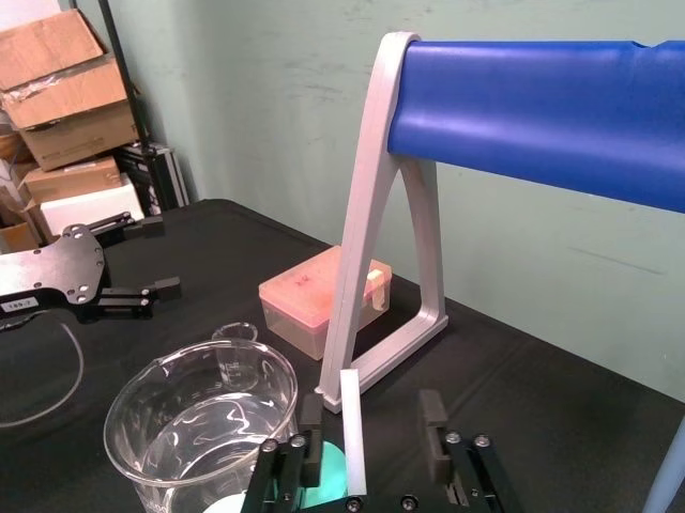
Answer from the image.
Question: Estimate how far point x=74, y=255 lies from point x=653, y=153 in the physical scene.
A: 38.2 centimetres
B: 9.1 centimetres
C: 78.4 centimetres
D: 18.6 centimetres
Answer: A

Question: How much farther than point x=480, y=196 is point x=331, y=55 from the camera?
A: 12.6 centimetres
B: 39.2 centimetres
C: 69.1 centimetres
D: 22.2 centimetres
Answer: A

Question: From this vantage point, how far off is point x=48, y=445?
A: 33.6 centimetres
B: 17.2 centimetres
Answer: A

